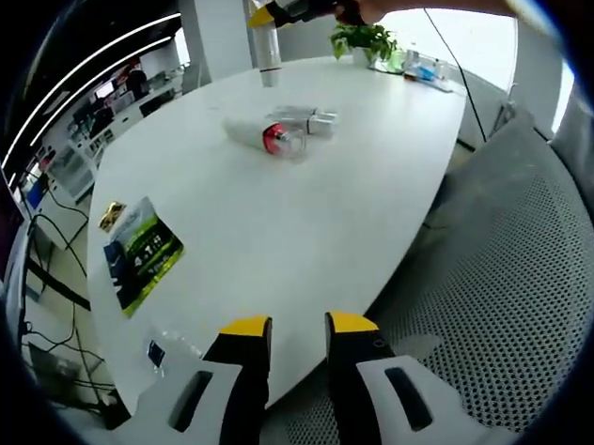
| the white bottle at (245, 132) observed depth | 11 inches |
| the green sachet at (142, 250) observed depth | 8 inches |
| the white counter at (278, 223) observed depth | 8 inches |
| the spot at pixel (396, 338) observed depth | 5 inches |
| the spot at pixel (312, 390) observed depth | 4 inches |
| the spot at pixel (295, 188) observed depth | 9 inches |
